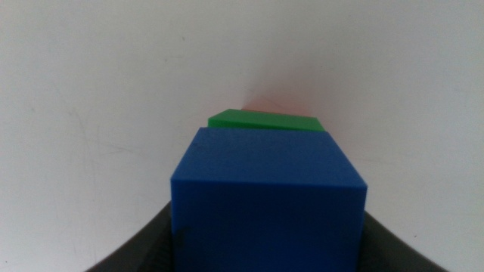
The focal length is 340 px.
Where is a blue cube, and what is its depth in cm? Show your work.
Pixel: (264, 197)
Edges: (172, 199), (364, 199)
Size in the image = 364 - 172 = 192 px
Real size: about 5.2 cm
Depth = focal length * real size / size in the image = 340 * 5.2 / 192 = 9.2 cm
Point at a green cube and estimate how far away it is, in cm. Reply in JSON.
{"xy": [264, 119], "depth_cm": 21.4}
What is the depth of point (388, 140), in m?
0.232
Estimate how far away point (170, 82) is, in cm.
24.3
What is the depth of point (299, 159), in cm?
11.1
